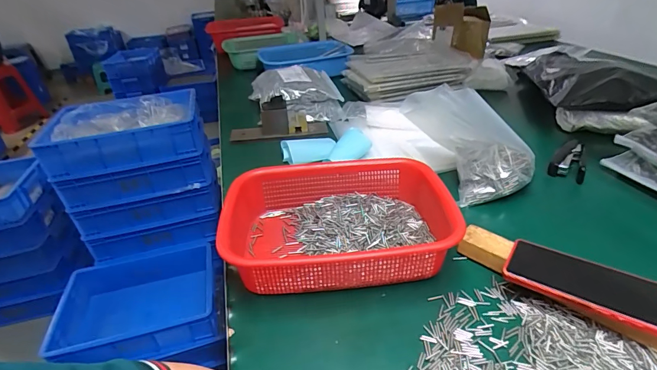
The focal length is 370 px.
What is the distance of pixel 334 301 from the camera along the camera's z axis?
437 millimetres

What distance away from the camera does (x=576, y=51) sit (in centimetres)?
101.6

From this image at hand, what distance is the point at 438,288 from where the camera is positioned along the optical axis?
443mm

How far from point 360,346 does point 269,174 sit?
28.2 centimetres

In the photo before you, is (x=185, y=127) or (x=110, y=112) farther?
(x=110, y=112)

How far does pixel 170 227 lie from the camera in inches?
45.48

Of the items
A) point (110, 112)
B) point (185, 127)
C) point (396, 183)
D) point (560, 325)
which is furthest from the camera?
point (110, 112)

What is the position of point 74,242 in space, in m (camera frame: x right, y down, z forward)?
(-0.948, 0.215, 1.393)

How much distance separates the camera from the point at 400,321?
408 mm

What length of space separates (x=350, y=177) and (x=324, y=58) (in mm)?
676

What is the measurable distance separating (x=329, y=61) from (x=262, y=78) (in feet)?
0.844

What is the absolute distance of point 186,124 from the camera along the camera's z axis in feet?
3.386

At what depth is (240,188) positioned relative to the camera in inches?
21.09

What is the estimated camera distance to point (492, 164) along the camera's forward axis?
57.6 cm

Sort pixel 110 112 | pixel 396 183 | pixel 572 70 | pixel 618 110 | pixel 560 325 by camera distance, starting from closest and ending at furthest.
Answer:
pixel 560 325, pixel 396 183, pixel 618 110, pixel 572 70, pixel 110 112

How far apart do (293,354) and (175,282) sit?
95.9 cm

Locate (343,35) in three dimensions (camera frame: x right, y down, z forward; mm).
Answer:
(63, -629, 1566)

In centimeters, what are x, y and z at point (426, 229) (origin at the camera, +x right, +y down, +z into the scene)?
(13.7, 6.2, 52.2)

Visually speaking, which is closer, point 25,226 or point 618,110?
point 618,110

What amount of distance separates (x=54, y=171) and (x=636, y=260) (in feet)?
4.066

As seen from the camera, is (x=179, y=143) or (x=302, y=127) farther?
(x=179, y=143)

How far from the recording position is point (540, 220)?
57.2 centimetres

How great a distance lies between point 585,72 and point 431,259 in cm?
62.4
